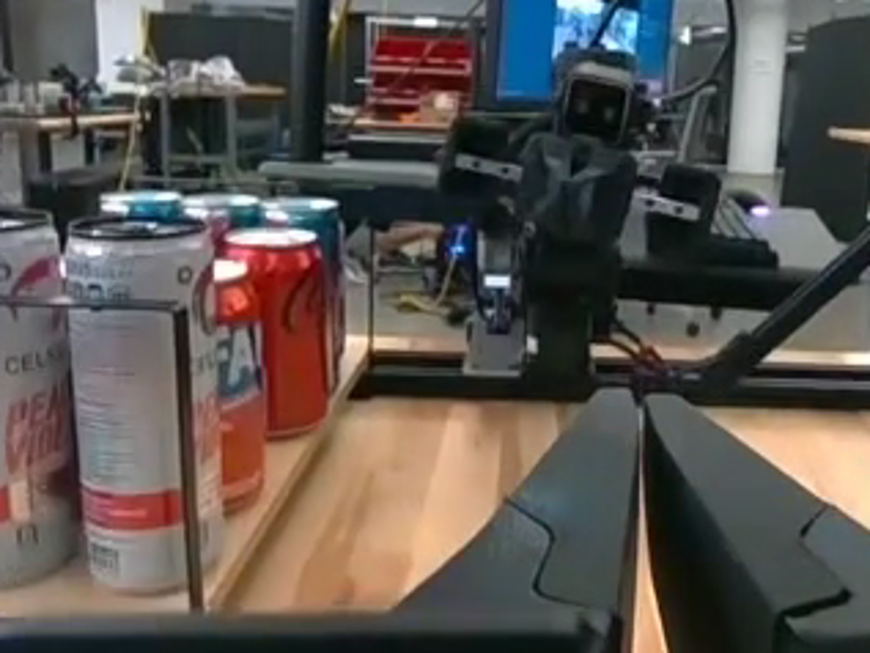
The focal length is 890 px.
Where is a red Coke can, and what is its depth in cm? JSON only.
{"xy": [281, 251], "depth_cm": 51.7}
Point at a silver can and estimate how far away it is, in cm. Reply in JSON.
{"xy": [133, 256], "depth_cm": 34.3}
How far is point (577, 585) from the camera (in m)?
0.06
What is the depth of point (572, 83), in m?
0.62
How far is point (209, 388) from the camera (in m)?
0.38
